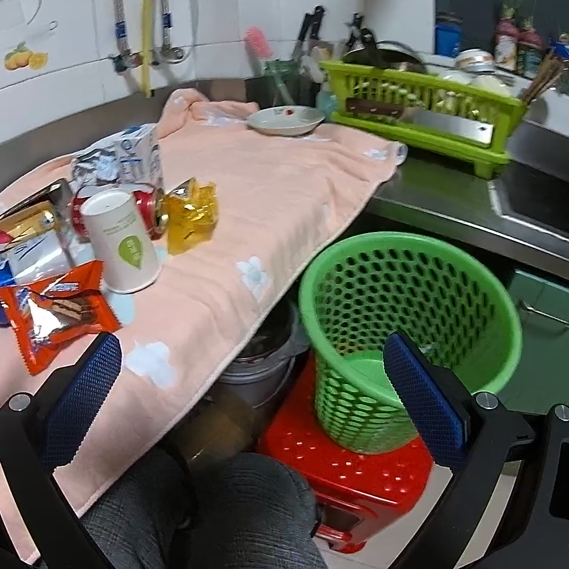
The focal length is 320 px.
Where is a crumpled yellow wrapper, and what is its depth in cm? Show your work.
Pixel: (192, 214)
Endpoints: (187, 180), (195, 246)
Size in the image = sqrt((195 - 187)^2 + (246 - 180)^2) = 66 px
Real size ≈ 7.7 cm
Depth = focal length * real size / size in the image = 320 * 7.7 / 66 = 37.3 cm
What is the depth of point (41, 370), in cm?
21.3
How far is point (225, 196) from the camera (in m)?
0.451
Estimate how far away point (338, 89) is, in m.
0.604
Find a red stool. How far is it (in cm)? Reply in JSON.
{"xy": [360, 475], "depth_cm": 36.2}
